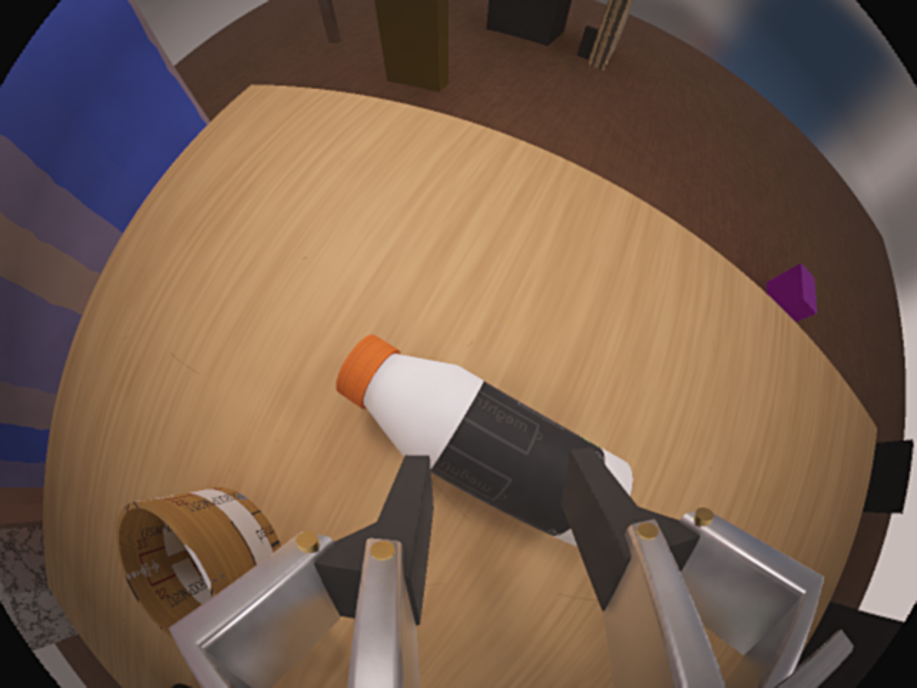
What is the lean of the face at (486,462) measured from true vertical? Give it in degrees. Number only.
75
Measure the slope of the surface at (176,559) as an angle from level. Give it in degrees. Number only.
90
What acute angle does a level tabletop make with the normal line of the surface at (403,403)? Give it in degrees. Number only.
68
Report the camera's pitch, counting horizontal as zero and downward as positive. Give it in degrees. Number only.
77
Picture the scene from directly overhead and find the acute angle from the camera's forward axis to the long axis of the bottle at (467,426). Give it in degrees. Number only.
63
